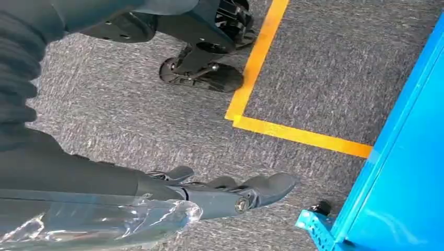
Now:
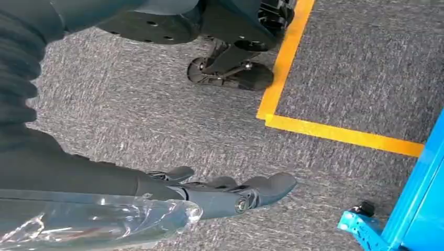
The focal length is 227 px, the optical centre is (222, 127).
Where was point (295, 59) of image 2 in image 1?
[264, 63]
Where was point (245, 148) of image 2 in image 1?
[213, 148]
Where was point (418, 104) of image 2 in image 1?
[375, 110]
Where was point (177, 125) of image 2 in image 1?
[146, 123]
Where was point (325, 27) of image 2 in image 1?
[294, 34]
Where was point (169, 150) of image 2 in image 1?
[137, 148]
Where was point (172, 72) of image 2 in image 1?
[144, 71]
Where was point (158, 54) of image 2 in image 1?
[131, 52]
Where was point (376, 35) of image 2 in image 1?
[340, 44]
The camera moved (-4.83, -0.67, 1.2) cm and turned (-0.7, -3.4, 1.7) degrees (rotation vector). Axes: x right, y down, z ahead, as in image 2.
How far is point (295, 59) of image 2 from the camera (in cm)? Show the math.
Same point in image 1: (264, 63)
Lens distortion: small
Corrected for the turn = (264, 63) rotated by (0.7, 3.4, -1.7) degrees = (276, 58)
Disparity in x = 276 - 295 = -19 px
Pixels from centre = 276 - 222 = 54 px
Depth = (focal length · move right - pixels from centre · move ahead) / disparity = (227 · (-4.83) - 54 · 1.2) / (-19) = (-1096.41 - 64.8) / (-19) = -1161.21 / (-19) = 61.1 cm
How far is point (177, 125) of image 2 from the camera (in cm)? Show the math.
Same point in image 1: (146, 123)
Lens distortion: small
Corrected for the turn = (146, 123) rotated by (0.7, 3.4, -1.7) degrees = (161, 122)
Disparity in x = 161 - 177 = -16 px
Pixels from centre = 161 - 222 = -61 px
Depth = (focal length · move right - pixels from centre · move ahead) / disparity = (227 · (-4.83) - (-61) · 1.2) / (-16) = (-1096.41 - (-73.2)) / (-16) = -1023.21 / (-16) = 64.0 cm
